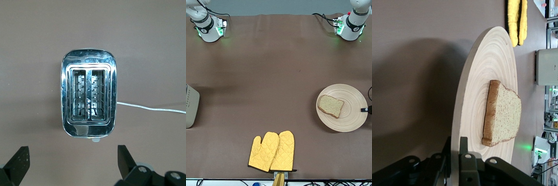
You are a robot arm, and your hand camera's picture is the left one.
the toaster near [88, 97]/the spot at [122, 135] farther from lens: The spot at [122, 135]
the spot at [60, 174] distance to camera: 0.61 metres
the spot at [117, 50] camera depth: 0.58 metres
3D dist the toaster near [88, 97] to the spot at [117, 50]: 0.26 metres
